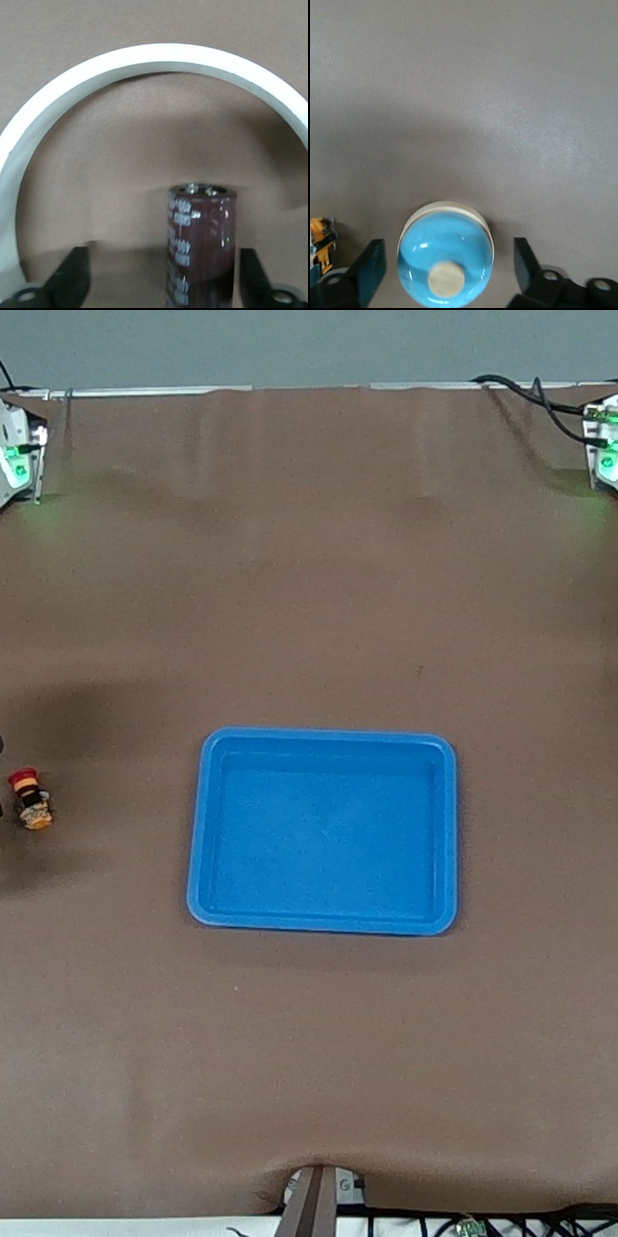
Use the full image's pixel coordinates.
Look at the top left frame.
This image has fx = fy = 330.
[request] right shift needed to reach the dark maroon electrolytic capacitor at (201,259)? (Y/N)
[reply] Y
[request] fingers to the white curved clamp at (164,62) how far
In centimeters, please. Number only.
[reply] 10
